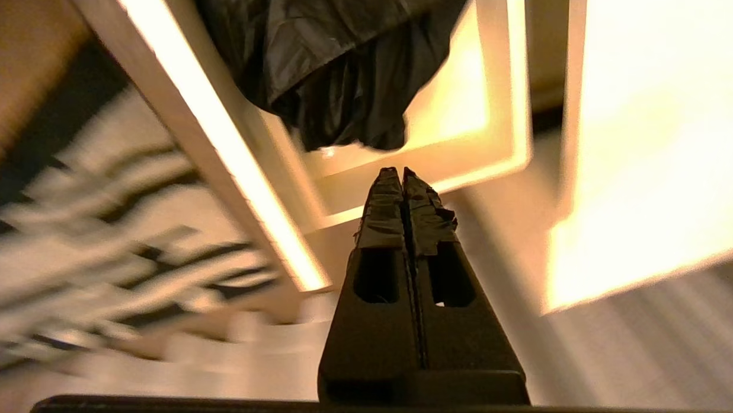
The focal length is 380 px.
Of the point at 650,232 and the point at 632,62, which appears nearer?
the point at 632,62

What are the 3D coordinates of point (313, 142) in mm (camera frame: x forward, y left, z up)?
(273, 38, 46)

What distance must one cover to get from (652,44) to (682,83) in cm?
4.5

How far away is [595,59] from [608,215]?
0.466 feet

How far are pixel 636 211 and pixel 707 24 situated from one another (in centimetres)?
14.6

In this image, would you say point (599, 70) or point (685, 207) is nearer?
point (599, 70)

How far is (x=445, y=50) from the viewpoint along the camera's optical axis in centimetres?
28.6

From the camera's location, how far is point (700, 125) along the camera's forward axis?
0.278 metres

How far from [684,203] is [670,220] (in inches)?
0.71

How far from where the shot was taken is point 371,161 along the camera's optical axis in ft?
1.239

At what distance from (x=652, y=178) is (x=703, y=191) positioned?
2.36 inches

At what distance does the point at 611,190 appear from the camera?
11.82 inches

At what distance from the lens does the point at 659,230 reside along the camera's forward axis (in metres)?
0.335

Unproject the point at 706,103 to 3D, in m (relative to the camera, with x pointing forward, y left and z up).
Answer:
(0.267, -0.239, 0.072)

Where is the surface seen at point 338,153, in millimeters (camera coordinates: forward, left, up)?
(365, 27, 51)

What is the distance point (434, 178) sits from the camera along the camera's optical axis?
34.9cm

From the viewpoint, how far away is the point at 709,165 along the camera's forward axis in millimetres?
303

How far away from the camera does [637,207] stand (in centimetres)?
31.6

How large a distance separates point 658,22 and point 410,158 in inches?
8.21

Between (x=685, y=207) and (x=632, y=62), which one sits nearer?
(x=632, y=62)

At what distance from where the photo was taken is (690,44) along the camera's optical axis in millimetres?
238
